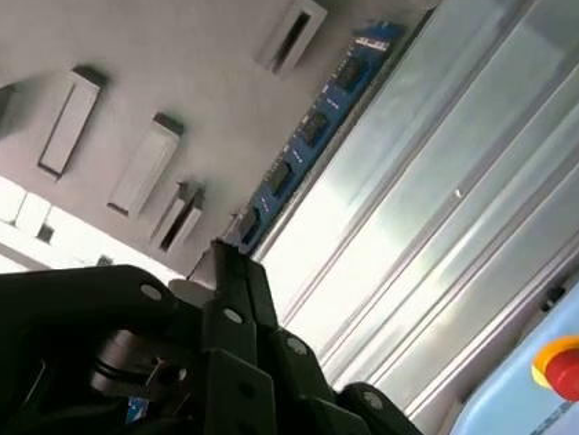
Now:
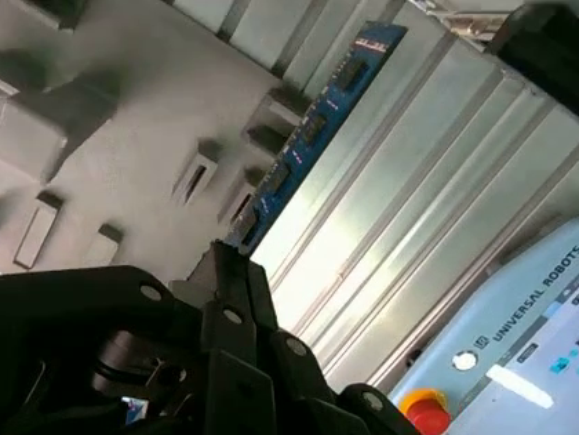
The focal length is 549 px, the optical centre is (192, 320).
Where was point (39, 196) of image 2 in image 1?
[75, 69]
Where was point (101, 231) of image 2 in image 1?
[156, 120]
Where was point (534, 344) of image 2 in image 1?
out of view
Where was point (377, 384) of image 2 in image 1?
[493, 336]
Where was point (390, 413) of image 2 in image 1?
on the gripper
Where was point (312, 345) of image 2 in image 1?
[416, 285]
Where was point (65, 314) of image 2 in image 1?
on the gripper
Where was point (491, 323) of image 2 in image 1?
out of view
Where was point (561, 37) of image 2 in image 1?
out of view
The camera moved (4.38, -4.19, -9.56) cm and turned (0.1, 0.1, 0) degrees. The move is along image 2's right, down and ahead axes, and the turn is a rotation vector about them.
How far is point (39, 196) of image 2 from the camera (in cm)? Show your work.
Same point in image 1: (75, 69)
Lens distortion: small
Corrected for the turn = (75, 69) rotated by (-0.1, -0.1, 0) degrees = (74, 70)
Shift in y = 70 - 196 = -126 px
Pixels from centre = 70 - 320 = -250 px
Depth = (focal length * move down - pixels from centre * move ahead) / shift = (549 * (-4.19) - (-250) * (-9.56)) / (-126) = (-2300.31 - 2390) / (-126) = -4690.31 / (-126) = 37.2 cm
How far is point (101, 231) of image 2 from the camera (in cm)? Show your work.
Same point in image 1: (156, 120)
Lens distortion: small
Corrected for the turn = (156, 120) rotated by (-0.1, -0.1, 0) degrees = (155, 121)
Shift in y = 121 - 231 = -110 px
Pixels from centre = 121 - 320 = -199 px
Depth = (focal length * move down - pixels from centre * move ahead) / shift = (549 * (-4.19) - (-199) * (-9.56)) / (-110) = (-2300.31 - 1902.44) / (-110) = -4202.75 / (-110) = 38.2 cm
